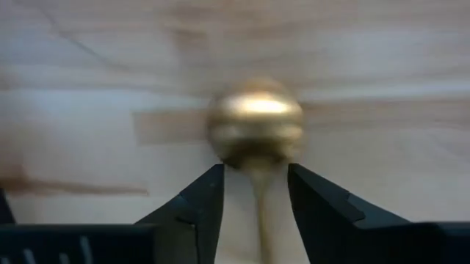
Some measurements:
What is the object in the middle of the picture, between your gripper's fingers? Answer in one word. Spoon
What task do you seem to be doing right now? I seem to be reaching to pick up a gold spoon from a wooden surface.
How far left/right, up/down and in/out from the fingertips is the handle at (263,215)? right 0.3 centimeters, down 2.4 centimeters, forward 0.2 centimeters
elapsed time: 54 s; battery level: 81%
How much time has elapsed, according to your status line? The elapsed time is 54 s.
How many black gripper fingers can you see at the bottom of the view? There are two black gripper fingers in view.
